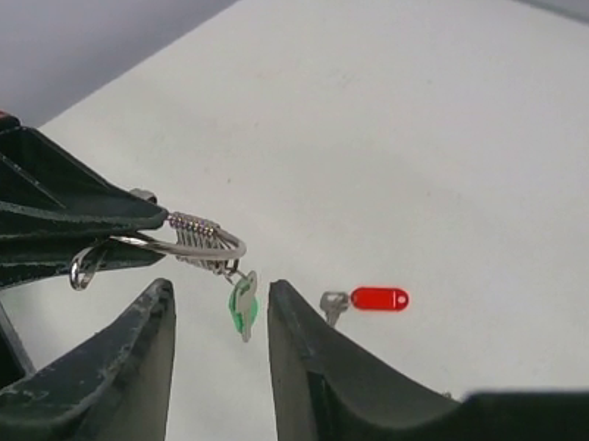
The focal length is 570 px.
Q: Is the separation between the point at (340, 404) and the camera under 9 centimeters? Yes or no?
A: yes
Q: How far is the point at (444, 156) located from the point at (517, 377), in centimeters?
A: 23.7 centimeters
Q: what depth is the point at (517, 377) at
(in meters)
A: 0.449 meters
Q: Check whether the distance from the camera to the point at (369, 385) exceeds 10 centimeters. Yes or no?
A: no
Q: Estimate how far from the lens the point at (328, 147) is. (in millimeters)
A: 633 millimeters
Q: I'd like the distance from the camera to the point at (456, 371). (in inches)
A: 18.0 inches
